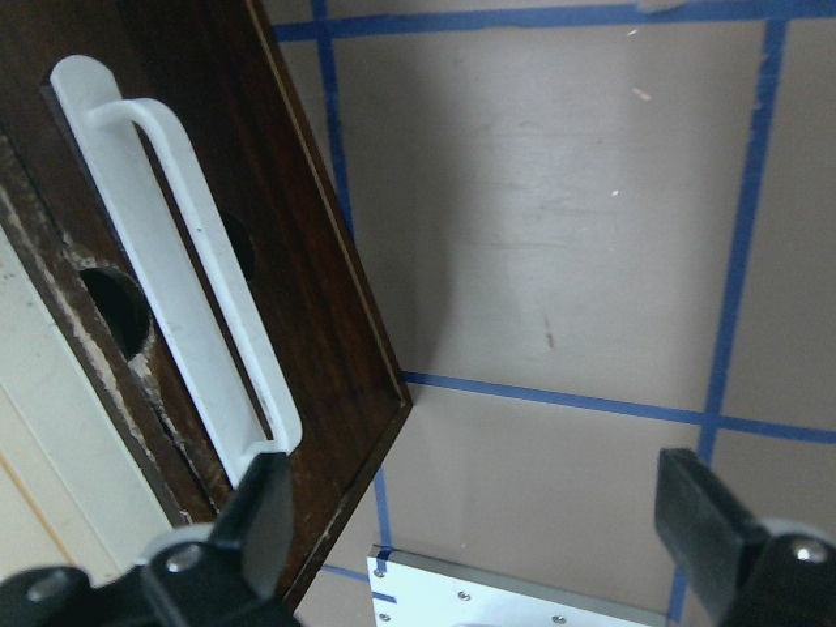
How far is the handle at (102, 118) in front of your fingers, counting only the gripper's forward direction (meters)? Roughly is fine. 0.09 meters forward.
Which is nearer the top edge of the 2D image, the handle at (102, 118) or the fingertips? The handle at (102, 118) is closer to the top edge than the fingertips.
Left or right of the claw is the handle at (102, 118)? From what I can see, left.
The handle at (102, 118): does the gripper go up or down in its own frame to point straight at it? Go up.
